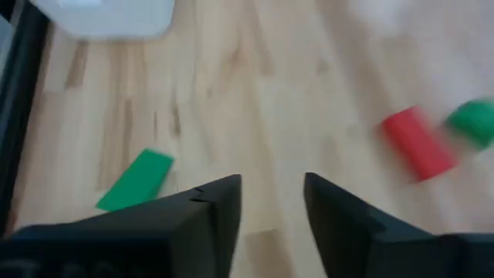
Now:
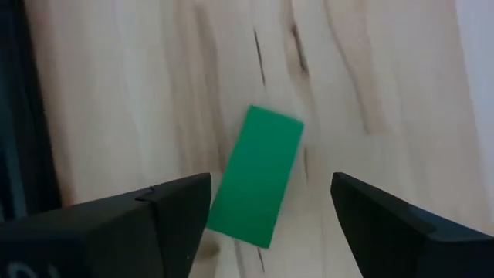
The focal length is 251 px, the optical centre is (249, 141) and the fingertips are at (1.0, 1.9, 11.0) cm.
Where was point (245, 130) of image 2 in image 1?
[135, 159]
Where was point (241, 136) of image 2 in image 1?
[132, 162]
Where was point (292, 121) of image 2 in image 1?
[164, 155]
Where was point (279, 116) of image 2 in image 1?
[157, 152]
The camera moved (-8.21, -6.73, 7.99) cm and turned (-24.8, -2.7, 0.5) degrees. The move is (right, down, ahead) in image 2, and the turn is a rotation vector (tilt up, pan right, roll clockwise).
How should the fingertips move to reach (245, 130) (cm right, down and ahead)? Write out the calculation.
In image 1: (135, 159)
Lens distortion: small
With the camera's turn undone = (135, 159) rotated by (24.8, 2.7, -0.5) degrees = (142, 48)
Shift in x = 142 − 245 = -103 px
Pixels from centre = 142 − 249 = -107 px
Depth = (focal length × move right − pixels from centre × move ahead) ÷ shift = (251 × (-8.21) − (-107) × 7.99) ÷ (-103) = (-2060.71 − (-854.93)) ÷ (-103) = -1205.78 ÷ (-103) = 11.7 cm
Right of the camera = (x − centre x) × depth ÷ focal length = (245 − 249) × 11.7 ÷ 251 = -0.2 cm
Down from the camera = (y − centre y) × depth ÷ focal length = (130 − 141) × 11.7 ÷ 251 = -0.5 cm
Offset = (right, down, depth) − fingertips = (-0.2, -0.5, 11.7) − (1.0, 1.9, 11.0) = (-1.2, -2.4, 0.7) cm
Between the fingers? no
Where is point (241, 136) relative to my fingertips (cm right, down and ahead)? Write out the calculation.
In image 1: (132, 162)
Lens distortion: small
With the camera's turn undone = (132, 162) rotated by (24.8, 2.7, -0.5) degrees = (140, 51)
Shift in x = 140 − 241 = -101 px
Pixels from centre = 140 − 249 = -109 px
Depth = (focal length × move right − pixels from centre × move ahead) ÷ shift = (251 × (-8.21) − (-109) × 7.99) ÷ (-101) = (-2060.71 − (-870.91)) ÷ (-101) = -1189.8 ÷ (-101) = 11.8 cm
Right of the camera = (x − centre x) × depth ÷ focal length = (241 − 249) × 11.8 ÷ 251 = -0.4 cm
Down from the camera = (y − centre y) × depth ÷ focal length = (136 − 141) × 11.8 ÷ 251 = -0.2 cm
Offset = (right, down, depth) − fingertips = (-0.4, -0.2, 11.8) − (1.0, 1.9, 11.0) = (-1.4, -2.1, 0.8) cm
Between the fingers? no
